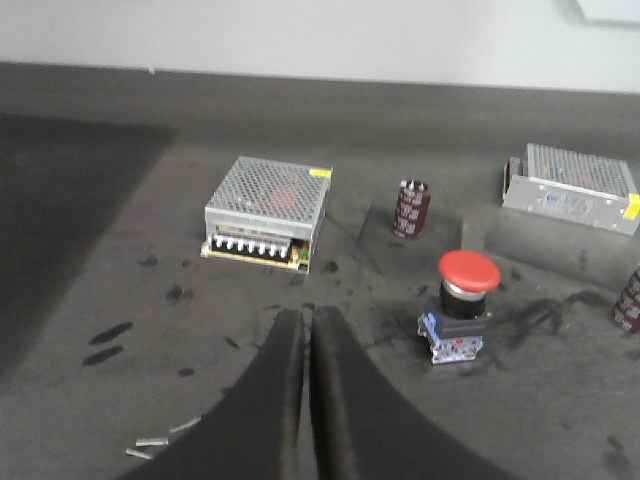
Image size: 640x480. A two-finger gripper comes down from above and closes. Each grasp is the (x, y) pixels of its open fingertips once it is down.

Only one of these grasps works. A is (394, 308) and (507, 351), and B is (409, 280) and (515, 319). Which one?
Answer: B

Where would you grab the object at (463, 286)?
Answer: [[416, 285], [505, 315]]

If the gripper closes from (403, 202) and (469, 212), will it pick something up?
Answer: No

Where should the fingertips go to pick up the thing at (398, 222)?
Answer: [[376, 203], [445, 223]]

